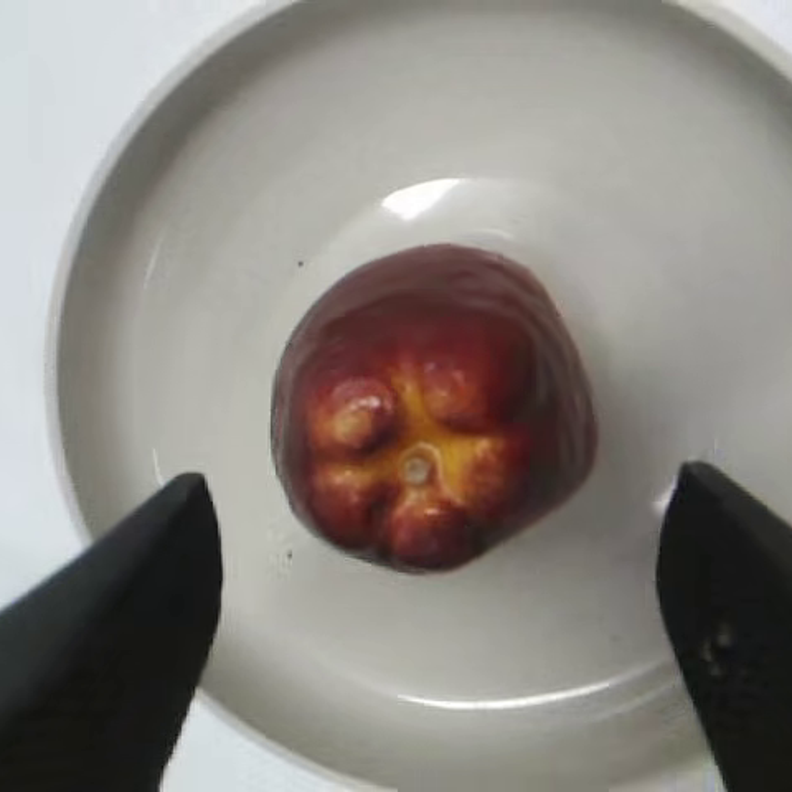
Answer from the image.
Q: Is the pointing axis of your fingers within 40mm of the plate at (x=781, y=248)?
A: No
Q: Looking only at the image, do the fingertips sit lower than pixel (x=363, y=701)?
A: No.
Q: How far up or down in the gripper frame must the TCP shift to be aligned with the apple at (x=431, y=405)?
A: On the wrist cam picture, the apple at (x=431, y=405) is away from where the fingers aim, vertically, by 6mm up.
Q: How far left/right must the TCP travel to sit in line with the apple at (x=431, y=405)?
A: The left/right gap between the gripper fingers and the apple at (x=431, y=405) measures 2mm left.
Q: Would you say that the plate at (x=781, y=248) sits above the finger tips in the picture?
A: Yes.
